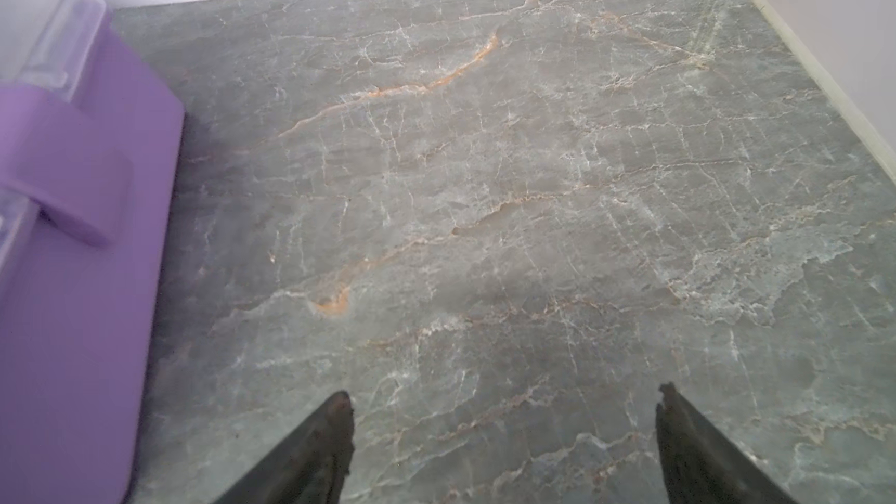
Horizontal alignment with the purple handle requires moving which way, left or right? left
Would moving the gripper 3.8 centimetres in its pointing direction leave it still before the purple handle? yes
